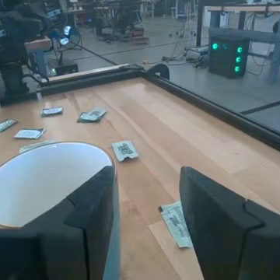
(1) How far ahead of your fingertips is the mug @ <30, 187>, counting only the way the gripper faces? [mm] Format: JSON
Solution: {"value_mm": 56}
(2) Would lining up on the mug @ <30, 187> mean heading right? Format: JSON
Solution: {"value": false}
